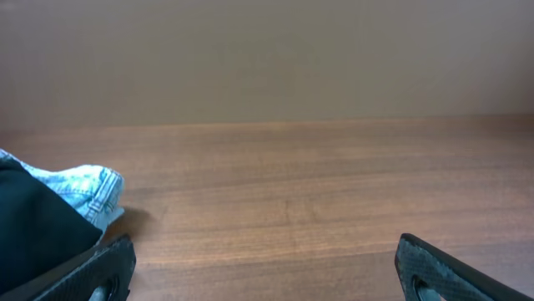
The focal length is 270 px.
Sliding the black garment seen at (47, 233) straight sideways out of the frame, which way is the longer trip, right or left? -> right
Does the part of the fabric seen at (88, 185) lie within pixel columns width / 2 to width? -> no
